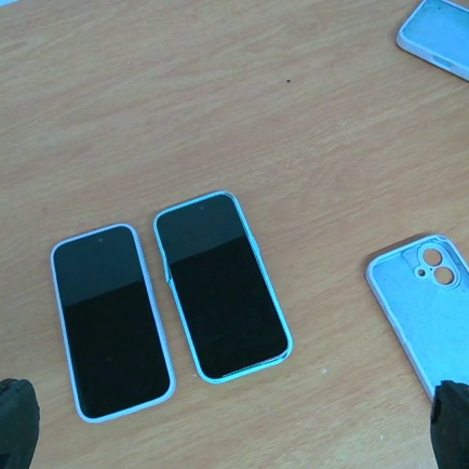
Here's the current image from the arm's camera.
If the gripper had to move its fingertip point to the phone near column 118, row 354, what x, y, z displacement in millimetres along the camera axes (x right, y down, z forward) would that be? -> (-87, 43, 228)
